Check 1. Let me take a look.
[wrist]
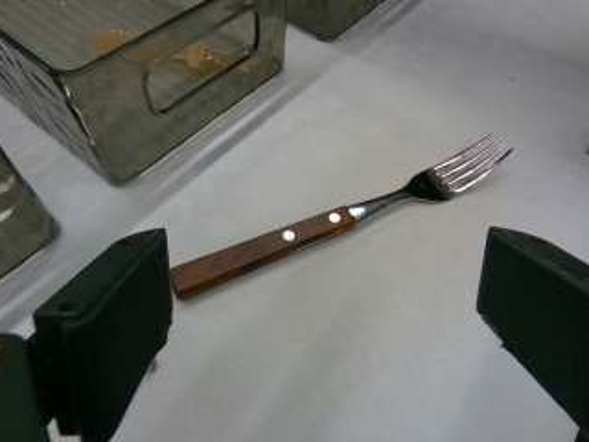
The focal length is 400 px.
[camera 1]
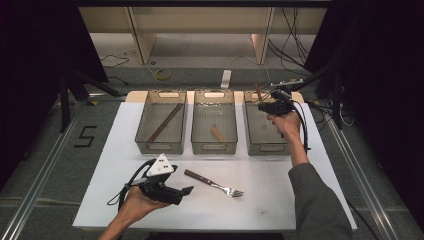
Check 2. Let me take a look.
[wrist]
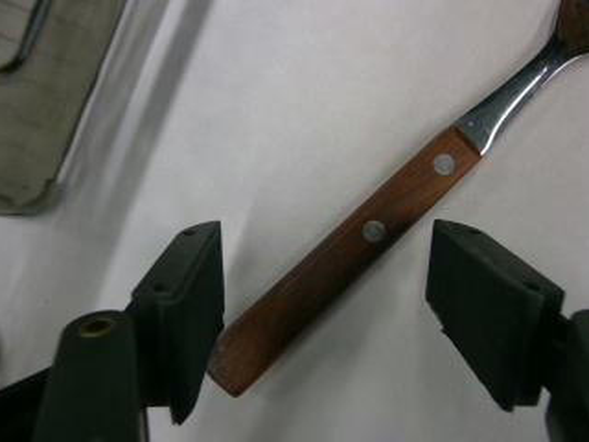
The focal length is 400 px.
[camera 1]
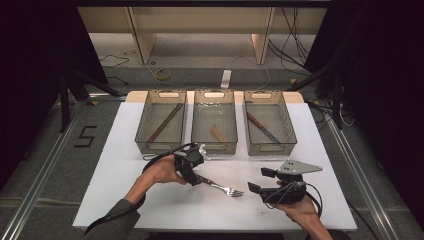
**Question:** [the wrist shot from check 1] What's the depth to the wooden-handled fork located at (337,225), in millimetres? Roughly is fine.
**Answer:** about 209 millimetres

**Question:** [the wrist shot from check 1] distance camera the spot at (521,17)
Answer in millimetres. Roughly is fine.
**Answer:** about 351 millimetres

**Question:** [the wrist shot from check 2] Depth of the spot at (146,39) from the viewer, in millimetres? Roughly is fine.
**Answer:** about 125 millimetres

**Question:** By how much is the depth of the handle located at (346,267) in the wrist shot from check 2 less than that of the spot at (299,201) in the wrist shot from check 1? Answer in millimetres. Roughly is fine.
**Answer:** 116 millimetres

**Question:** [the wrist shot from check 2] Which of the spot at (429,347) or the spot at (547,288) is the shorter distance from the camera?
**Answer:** the spot at (547,288)

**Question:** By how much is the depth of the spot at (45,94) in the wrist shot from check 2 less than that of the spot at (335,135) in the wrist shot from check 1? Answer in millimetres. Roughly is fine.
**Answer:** 155 millimetres

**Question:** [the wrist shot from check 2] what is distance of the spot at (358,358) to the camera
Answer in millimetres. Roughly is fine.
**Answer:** about 120 millimetres

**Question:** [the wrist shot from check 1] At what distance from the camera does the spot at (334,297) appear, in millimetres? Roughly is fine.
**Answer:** about 198 millimetres

